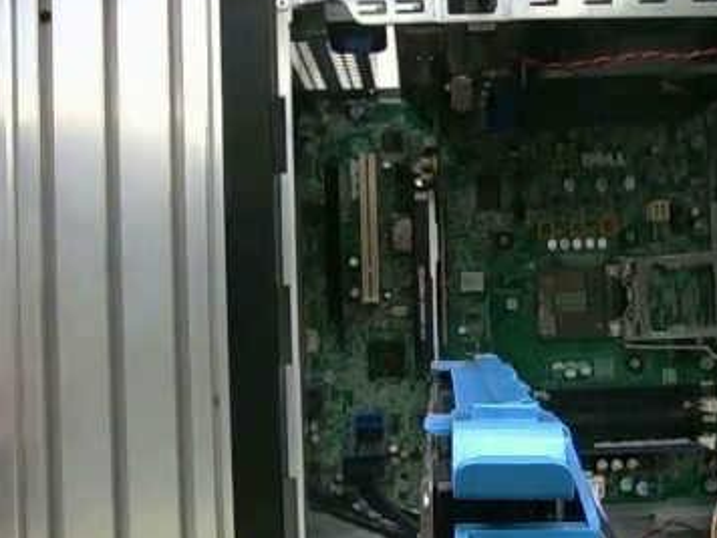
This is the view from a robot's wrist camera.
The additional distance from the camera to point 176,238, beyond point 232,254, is 184 mm.
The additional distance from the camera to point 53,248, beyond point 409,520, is 113 mm.
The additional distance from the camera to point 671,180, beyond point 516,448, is 347 mm.
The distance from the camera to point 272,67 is 323 mm.
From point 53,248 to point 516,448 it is 452 mm.
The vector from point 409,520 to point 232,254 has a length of 171 mm.
